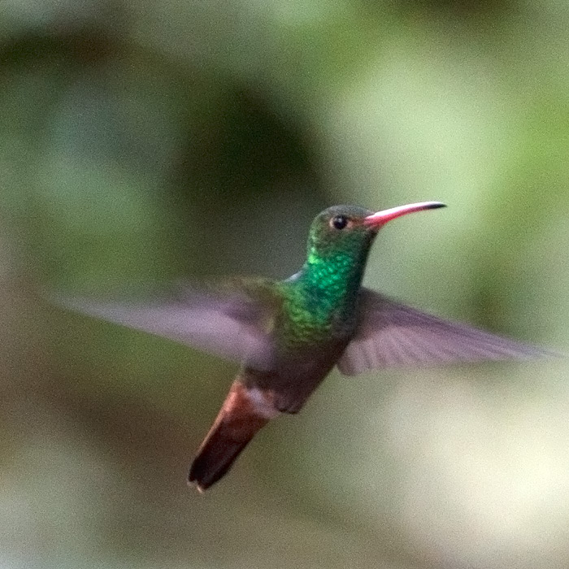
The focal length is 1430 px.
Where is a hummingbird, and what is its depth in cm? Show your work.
Location: (301, 332)
Edges: (67, 306), (538, 348)
Apparent span = √((538 − 67)² + (348 − 306)²) = 473 px
Real span ≈ 10.5 cm
Distance = focal length × real span / apparent span = 1430 × 10.5 / 473 = 31.7 cm
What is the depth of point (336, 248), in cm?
30.8
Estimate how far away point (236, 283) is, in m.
0.292
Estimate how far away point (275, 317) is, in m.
0.317
